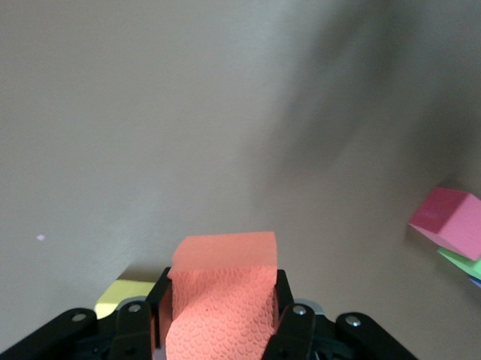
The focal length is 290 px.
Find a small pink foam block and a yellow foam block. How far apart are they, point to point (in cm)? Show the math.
Small pink foam block: at (448, 217), depth ≈ 33.6 cm
Yellow foam block: at (121, 290), depth ≈ 35.8 cm
Difference across the image ≈ 40.1 cm
Depth difference = 35.8 − 33.6 = 2.2 cm
Straight-line distance = √(difference across the image² + depth difference²) = √(40.1² + 2.2²) = 40.2 cm
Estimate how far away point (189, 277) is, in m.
0.139
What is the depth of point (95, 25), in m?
0.344
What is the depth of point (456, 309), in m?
0.411
